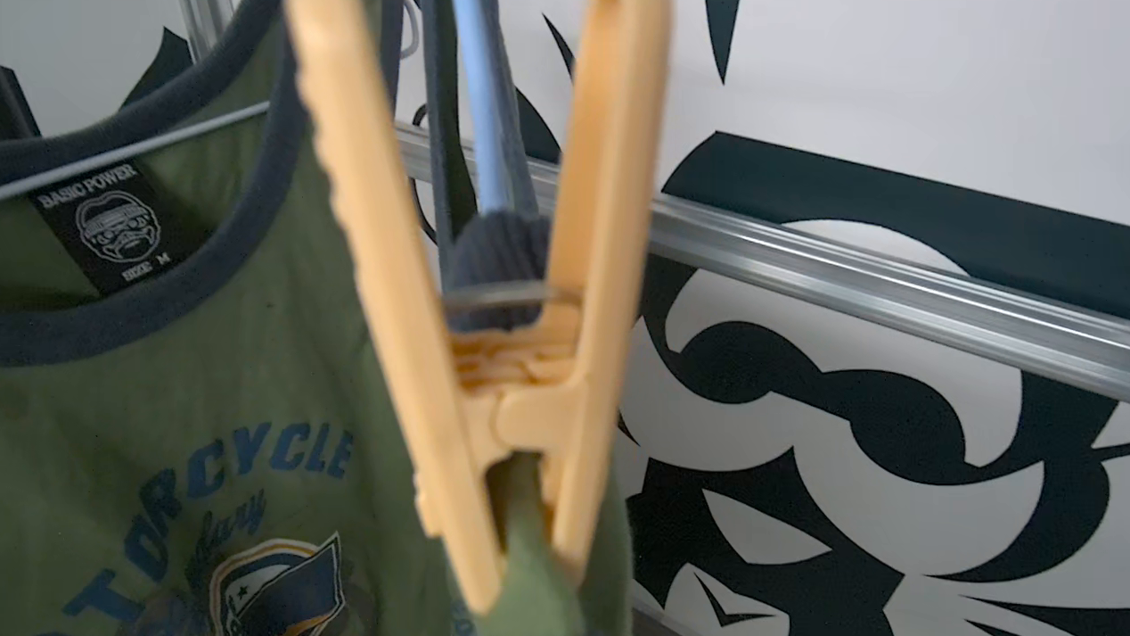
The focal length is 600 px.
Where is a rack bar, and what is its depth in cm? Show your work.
Location: (979, 320)
Endpoints: (1045, 376), (1066, 305)
Size in pixels = √((1066 - 1045)² + (376 - 305)²) = 74 px
Actual size ≈ 3.9 cm
Depth = focal length · actual size / size in pixels = 600 · 3.9 / 74 = 31.6 cm
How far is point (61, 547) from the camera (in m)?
0.218
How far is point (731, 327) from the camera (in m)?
0.460
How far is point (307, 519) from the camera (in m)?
0.353
